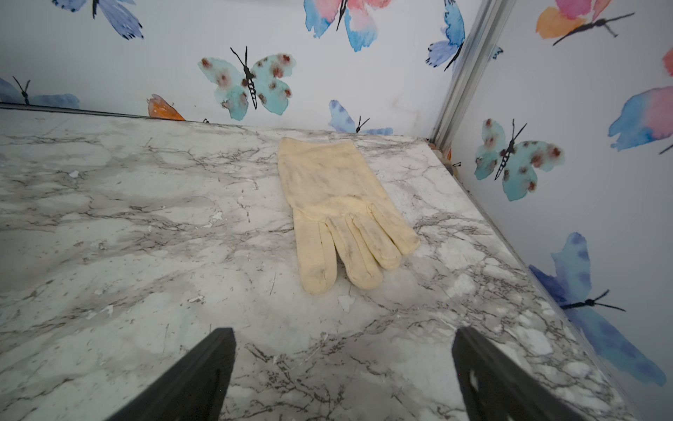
Query: In gripper-forward terms, how far away is the cream glove from the tips?
1: 15.1 inches
2: 7.0 inches
Result: 2
Query: Please report the left/right offset of the cream glove from the gripper. Give it in inches.
Result: Right: 0.3 inches
